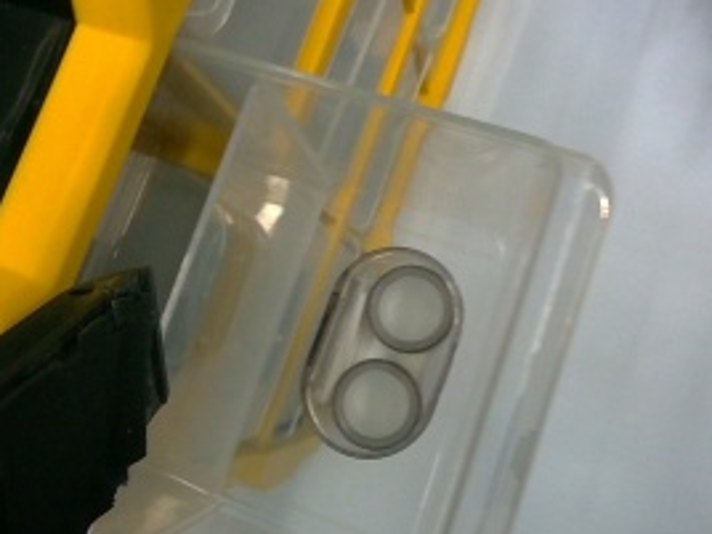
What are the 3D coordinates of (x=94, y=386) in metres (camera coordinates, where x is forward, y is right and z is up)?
(0.076, -0.033, -0.015)

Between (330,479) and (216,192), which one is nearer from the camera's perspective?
(216,192)

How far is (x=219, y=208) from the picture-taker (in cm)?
12.6

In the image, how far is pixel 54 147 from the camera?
115 millimetres

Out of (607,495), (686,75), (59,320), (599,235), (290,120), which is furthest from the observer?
(686,75)

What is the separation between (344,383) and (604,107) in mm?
325

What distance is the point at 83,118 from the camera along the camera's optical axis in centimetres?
11.5

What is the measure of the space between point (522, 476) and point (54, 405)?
0.078 metres

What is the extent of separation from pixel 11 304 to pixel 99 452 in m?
0.046

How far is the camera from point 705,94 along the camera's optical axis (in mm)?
390

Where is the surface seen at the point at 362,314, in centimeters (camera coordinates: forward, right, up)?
(17.8, 0.2, -1.5)

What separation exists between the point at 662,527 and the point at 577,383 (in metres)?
0.102

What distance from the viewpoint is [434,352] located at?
0.174 m

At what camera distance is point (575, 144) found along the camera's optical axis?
15.78 inches

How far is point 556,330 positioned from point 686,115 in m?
0.366

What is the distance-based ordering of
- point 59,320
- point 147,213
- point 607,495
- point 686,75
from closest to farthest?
1. point 59,320
2. point 147,213
3. point 607,495
4. point 686,75

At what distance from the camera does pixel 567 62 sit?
0.412m

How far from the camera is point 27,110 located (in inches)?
4.62

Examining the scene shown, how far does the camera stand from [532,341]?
0.337ft

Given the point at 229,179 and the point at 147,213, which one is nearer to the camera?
the point at 229,179

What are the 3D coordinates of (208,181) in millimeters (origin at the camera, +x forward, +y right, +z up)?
(208, -52, 30)

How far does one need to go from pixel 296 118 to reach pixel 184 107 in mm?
47

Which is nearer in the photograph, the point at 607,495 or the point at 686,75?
the point at 607,495
